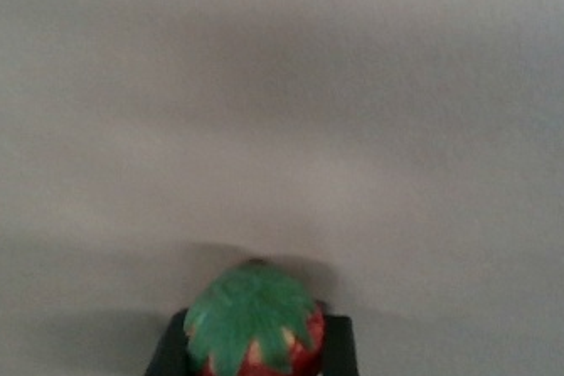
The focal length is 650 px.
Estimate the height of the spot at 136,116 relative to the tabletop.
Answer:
0.0 cm
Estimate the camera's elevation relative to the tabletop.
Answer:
13.6 cm
